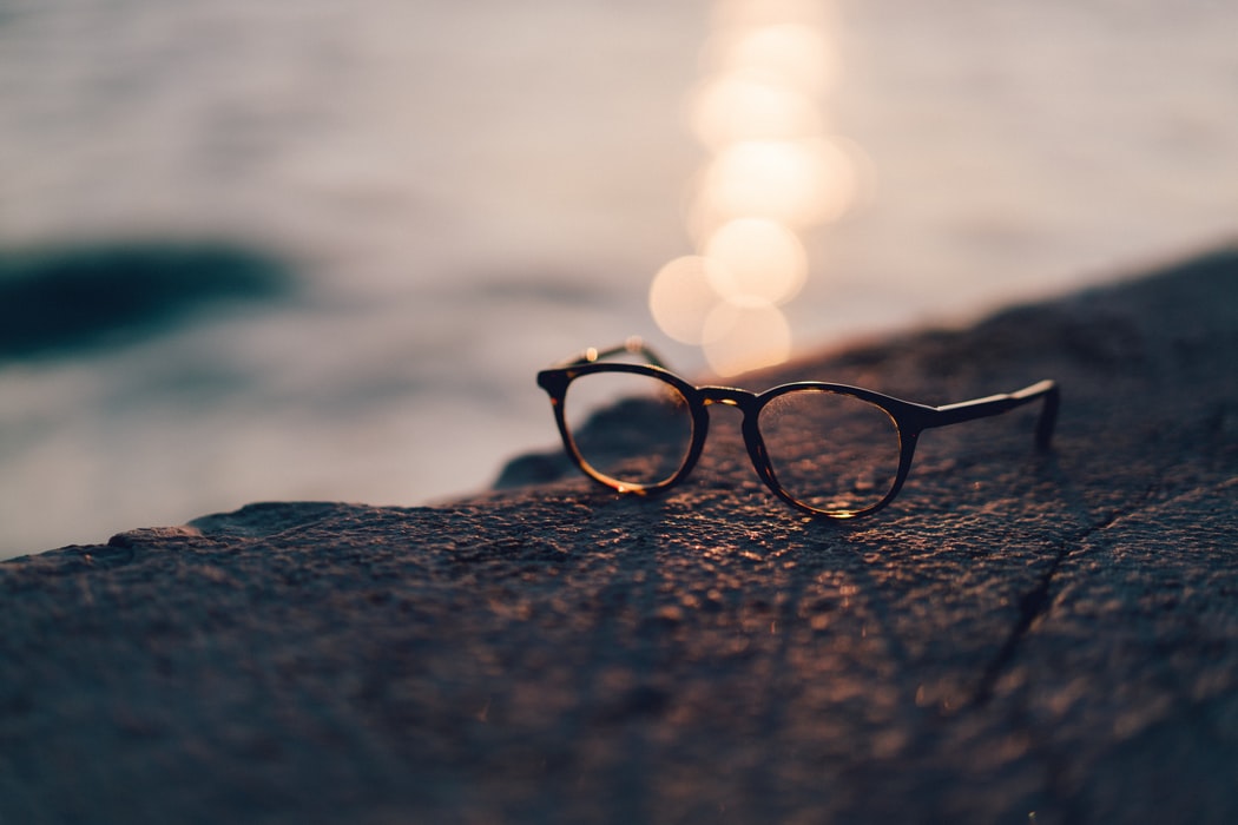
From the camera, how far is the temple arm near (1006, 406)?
38.7 cm, roughly.
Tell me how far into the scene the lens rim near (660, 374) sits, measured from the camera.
It's roughly 40.6 cm from the lens.
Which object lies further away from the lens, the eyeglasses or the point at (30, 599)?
My answer is the eyeglasses.
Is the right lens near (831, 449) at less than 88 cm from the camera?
yep
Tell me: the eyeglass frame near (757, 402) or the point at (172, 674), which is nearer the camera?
The point at (172, 674).
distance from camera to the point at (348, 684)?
Approximately 28.6 cm.
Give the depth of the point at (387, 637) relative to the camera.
Depth: 30.1 cm.
